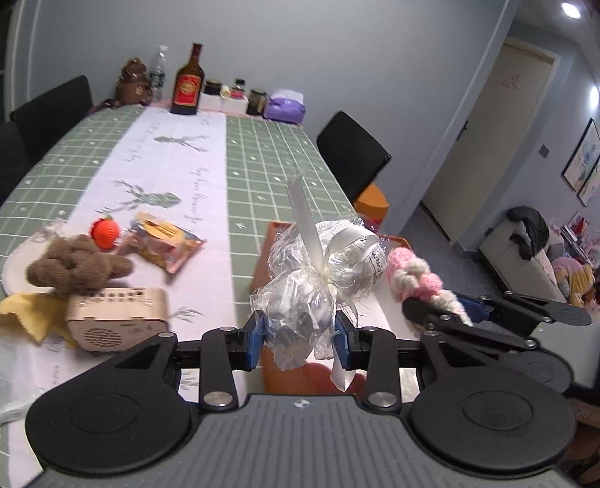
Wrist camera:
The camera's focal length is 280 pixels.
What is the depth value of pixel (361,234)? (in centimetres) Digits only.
16.4
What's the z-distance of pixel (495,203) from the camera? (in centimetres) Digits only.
196.9
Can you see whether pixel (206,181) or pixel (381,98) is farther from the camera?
pixel (381,98)
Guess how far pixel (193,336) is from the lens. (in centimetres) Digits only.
30.8
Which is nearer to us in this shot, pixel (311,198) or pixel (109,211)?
pixel (109,211)
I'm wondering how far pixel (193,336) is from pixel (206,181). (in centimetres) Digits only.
35.5
